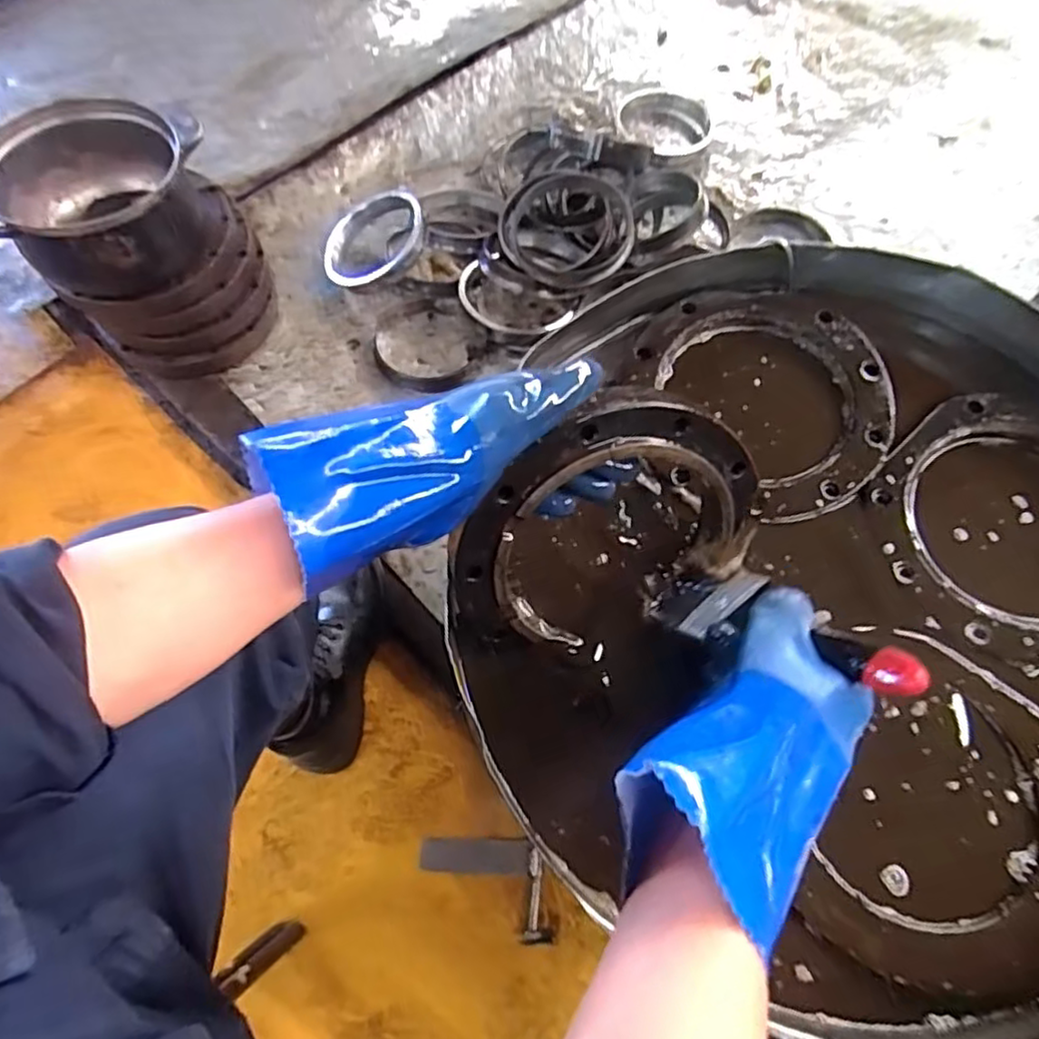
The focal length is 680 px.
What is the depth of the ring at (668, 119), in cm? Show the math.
Endpoints: (615, 123), (710, 123)
Physical size ≈ 16.9 cm
Size in the image = 710 - 615 = 95 px
Distance from the camera = focal length · physical size / size in the image = 680 · 16.9 / 95 = 121.0 cm
